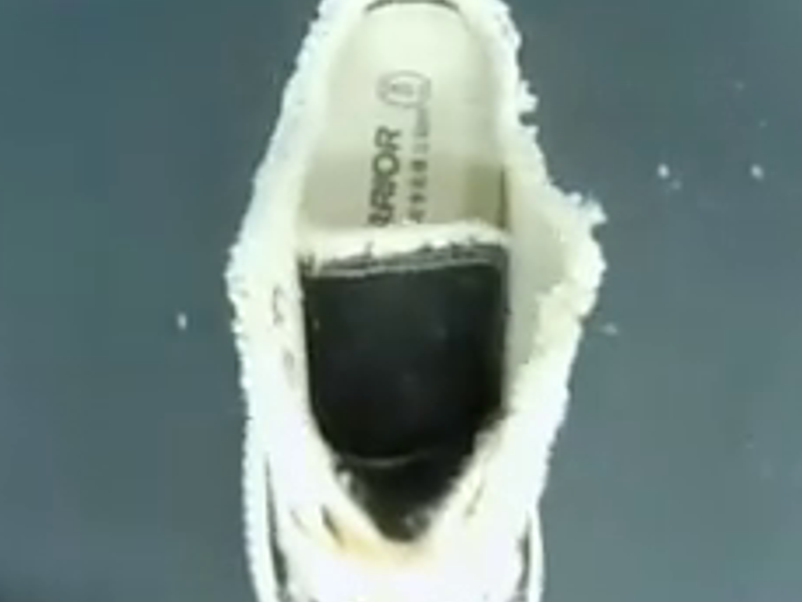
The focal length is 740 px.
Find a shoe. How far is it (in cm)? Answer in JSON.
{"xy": [401, 400], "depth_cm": 20.0}
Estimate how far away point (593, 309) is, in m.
0.273
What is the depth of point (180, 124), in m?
0.244
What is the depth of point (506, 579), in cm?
21.0
